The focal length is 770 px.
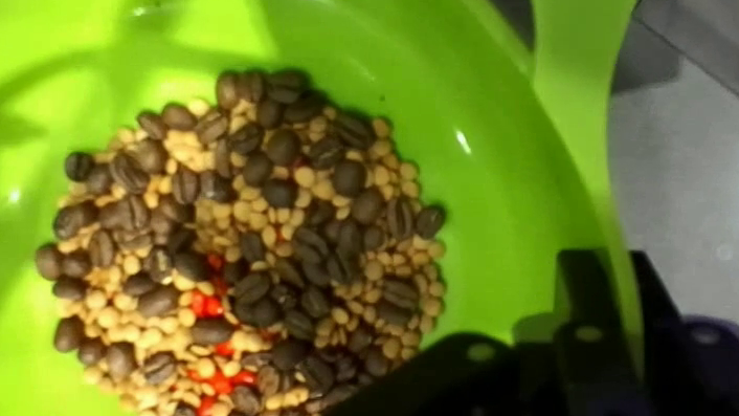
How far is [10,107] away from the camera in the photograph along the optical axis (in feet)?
0.766

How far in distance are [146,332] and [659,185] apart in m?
0.204

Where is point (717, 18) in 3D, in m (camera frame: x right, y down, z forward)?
(0.587, -0.322, 1.243)

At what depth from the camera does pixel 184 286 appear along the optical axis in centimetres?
25.0

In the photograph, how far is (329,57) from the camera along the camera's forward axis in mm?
229

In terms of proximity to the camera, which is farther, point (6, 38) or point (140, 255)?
point (140, 255)

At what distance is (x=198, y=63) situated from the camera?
0.240m

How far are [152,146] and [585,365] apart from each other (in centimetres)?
17.2

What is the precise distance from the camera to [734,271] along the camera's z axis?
12.31 inches

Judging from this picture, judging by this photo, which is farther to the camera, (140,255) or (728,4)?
(728,4)

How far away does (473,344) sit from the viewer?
4.67 inches

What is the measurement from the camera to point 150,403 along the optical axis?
0.254 m

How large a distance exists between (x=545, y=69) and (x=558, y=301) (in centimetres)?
4.8

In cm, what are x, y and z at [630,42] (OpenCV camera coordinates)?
(10.6, -6.7, 30.2)

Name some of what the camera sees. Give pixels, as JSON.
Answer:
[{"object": "bowl", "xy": [470, 109]}]

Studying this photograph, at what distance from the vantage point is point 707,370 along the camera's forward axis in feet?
0.366

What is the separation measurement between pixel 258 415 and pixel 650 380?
5.93 inches
